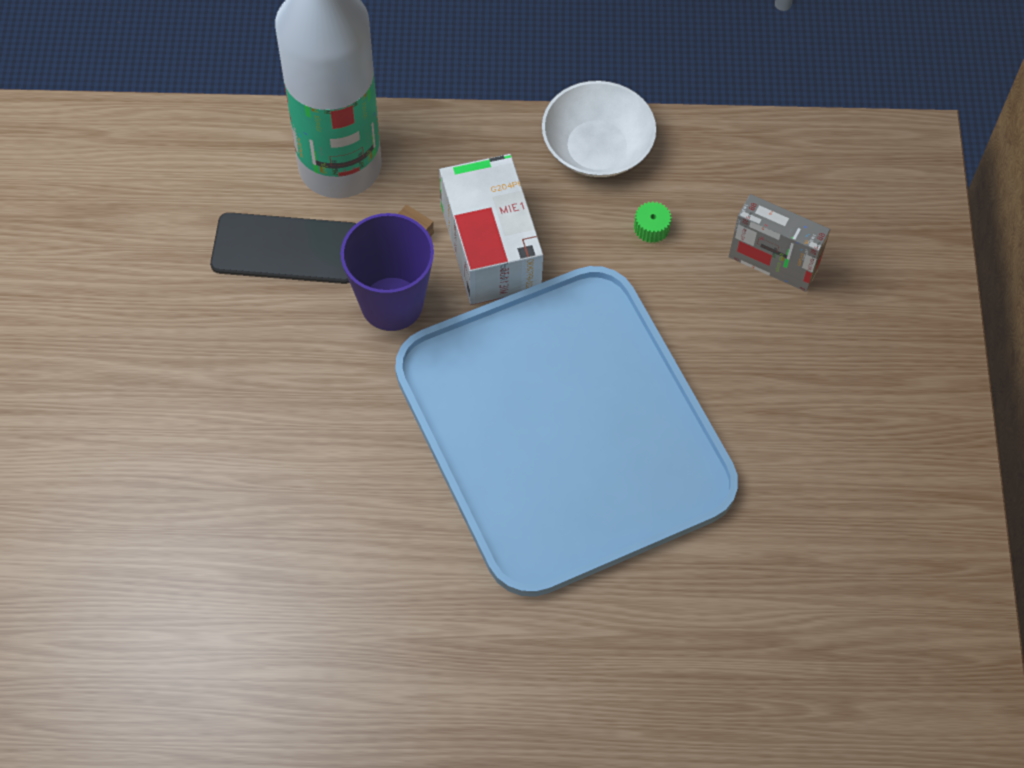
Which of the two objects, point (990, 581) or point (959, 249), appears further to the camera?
point (959, 249)

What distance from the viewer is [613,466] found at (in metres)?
1.75

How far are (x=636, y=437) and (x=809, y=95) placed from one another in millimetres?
1364

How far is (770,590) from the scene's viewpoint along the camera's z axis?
5.556ft

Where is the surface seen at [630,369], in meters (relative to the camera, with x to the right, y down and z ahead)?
(0.117, -0.014, 1.796)

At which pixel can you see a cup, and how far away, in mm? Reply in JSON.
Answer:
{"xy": [388, 266], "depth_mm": 1825}

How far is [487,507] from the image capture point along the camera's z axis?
1725 millimetres

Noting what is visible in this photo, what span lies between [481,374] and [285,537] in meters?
0.25

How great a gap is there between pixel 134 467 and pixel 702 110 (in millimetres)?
710

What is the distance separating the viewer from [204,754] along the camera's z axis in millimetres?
1614

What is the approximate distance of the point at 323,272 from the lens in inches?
72.31

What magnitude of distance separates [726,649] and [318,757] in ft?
1.26

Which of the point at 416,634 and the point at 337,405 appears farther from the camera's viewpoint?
the point at 337,405

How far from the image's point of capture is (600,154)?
1.91 meters

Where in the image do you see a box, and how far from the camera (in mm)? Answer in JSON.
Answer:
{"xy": [778, 242], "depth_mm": 1794}

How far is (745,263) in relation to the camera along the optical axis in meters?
1.85

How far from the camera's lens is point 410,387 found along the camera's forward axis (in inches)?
70.21

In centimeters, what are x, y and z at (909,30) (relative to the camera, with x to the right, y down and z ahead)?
(66.5, -59.1, 303.2)
